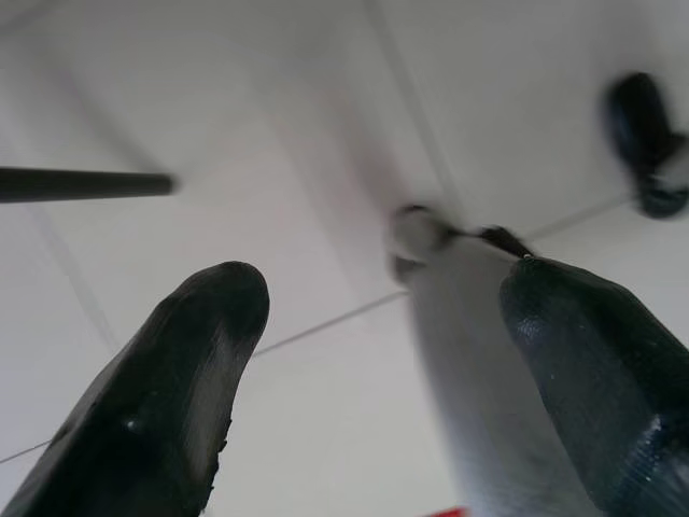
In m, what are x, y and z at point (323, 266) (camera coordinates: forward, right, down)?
(0.626, -0.035, 0.013)

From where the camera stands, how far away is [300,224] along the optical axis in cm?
62.1

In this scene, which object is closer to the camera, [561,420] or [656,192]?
[561,420]

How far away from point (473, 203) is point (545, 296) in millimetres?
544

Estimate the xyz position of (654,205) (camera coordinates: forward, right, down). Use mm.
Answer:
(593, 415, -70)

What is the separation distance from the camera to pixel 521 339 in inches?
3.62

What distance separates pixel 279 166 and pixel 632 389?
0.59 metres

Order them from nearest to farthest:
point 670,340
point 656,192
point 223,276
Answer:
1. point 670,340
2. point 223,276
3. point 656,192

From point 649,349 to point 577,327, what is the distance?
1.2 centimetres

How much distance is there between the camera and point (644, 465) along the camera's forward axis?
0.06 m

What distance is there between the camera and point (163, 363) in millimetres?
63

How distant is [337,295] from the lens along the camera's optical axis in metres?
0.63

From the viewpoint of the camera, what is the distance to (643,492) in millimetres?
61

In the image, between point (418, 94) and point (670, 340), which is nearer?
point (670, 340)

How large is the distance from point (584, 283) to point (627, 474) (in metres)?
0.03

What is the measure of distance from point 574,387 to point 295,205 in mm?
562

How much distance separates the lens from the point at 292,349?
657 millimetres

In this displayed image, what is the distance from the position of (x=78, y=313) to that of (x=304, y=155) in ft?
1.37

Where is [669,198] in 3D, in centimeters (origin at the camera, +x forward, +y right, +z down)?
(58.3, 42.7, -7.8)

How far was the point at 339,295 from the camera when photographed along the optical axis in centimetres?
63.2

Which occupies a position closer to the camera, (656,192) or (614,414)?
(614,414)

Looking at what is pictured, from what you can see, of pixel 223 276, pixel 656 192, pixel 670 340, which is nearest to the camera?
pixel 670 340

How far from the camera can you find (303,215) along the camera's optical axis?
0.62m
